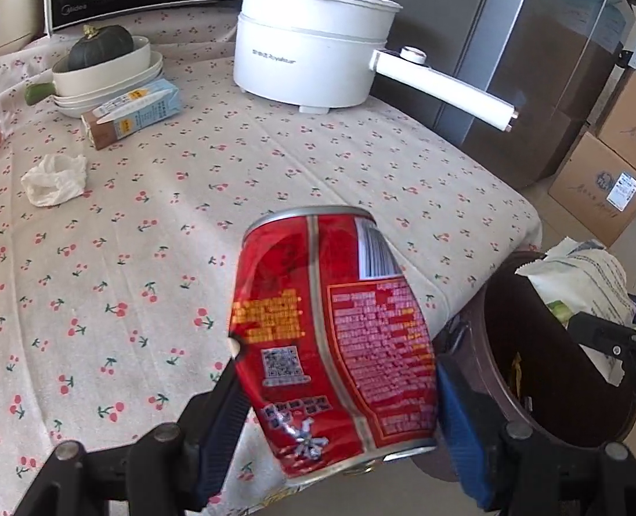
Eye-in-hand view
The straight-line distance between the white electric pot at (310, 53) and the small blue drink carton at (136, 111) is 22 cm.
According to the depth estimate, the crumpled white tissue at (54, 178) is 26 cm from the camera.
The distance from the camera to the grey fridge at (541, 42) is 47 cm.
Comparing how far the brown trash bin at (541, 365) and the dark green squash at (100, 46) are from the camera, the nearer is the dark green squash.
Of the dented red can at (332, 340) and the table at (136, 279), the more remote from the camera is the table.
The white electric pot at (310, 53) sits 40 cm from the camera.
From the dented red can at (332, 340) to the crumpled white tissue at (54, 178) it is 32 cm.
